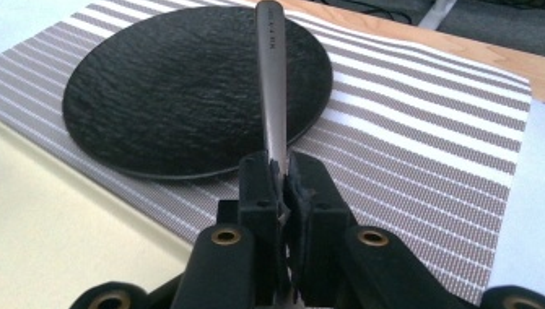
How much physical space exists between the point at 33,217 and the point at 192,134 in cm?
11.7

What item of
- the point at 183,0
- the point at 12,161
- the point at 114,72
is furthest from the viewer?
the point at 183,0

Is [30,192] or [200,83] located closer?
[30,192]

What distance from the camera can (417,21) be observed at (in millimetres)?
1533

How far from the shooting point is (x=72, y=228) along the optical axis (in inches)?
8.22

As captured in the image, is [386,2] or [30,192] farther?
[386,2]

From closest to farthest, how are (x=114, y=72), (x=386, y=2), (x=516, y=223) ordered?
(x=516, y=223) → (x=114, y=72) → (x=386, y=2)

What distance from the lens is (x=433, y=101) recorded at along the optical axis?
285 millimetres

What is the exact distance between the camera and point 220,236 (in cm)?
7.1

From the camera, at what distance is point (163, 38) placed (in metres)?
0.32

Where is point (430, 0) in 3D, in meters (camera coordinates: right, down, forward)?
(0.693, -0.678, 1.634)

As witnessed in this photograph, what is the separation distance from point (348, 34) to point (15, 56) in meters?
0.34

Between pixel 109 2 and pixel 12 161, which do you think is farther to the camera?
pixel 109 2

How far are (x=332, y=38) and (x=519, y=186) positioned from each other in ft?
0.66

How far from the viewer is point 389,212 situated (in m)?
0.22

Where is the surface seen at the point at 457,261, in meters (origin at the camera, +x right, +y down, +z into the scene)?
(0.101, 0.059, 0.200)

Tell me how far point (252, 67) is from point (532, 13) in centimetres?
171.6

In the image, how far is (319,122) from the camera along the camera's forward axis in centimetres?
27.1

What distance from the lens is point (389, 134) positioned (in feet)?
0.86

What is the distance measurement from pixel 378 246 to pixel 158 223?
0.17 m

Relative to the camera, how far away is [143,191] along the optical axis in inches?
9.04

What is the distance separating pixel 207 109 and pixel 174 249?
0.12 meters

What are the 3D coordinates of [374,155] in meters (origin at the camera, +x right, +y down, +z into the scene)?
(0.070, 0.001, 0.250)
